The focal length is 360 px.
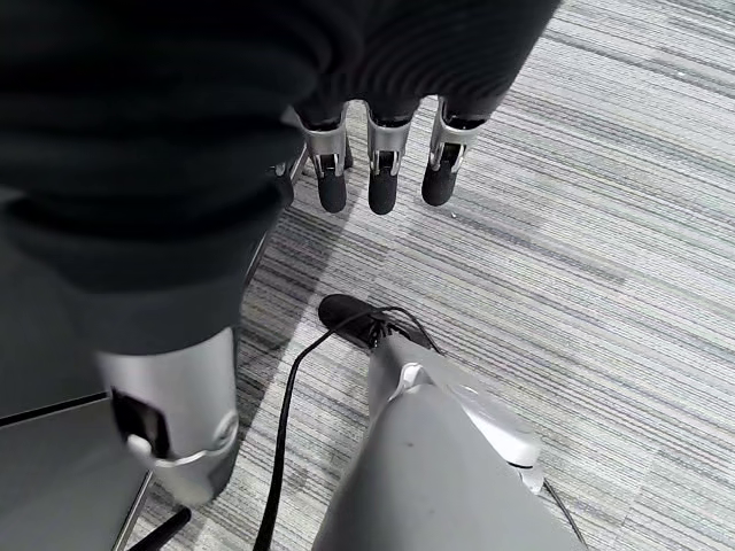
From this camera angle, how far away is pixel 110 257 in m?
0.056

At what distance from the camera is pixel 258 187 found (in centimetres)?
6.3

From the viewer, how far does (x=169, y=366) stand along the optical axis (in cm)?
6.9

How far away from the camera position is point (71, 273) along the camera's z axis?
58mm

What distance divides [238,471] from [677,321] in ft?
2.246

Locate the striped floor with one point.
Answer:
(596, 229)

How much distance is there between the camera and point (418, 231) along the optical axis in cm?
58.0

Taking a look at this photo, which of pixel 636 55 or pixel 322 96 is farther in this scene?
pixel 636 55

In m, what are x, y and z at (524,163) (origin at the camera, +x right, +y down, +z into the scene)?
(0.271, -0.200, 0.568)

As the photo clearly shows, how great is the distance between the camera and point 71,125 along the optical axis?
48mm

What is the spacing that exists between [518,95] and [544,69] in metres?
0.058

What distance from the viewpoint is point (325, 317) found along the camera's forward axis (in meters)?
0.574

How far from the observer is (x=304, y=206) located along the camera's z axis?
2.026 ft

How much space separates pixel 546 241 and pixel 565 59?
301 millimetres

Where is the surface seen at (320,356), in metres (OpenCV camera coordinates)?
(-0.047, 0.103, 0.584)

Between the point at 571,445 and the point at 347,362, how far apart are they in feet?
1.102

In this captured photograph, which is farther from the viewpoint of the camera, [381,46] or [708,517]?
[708,517]
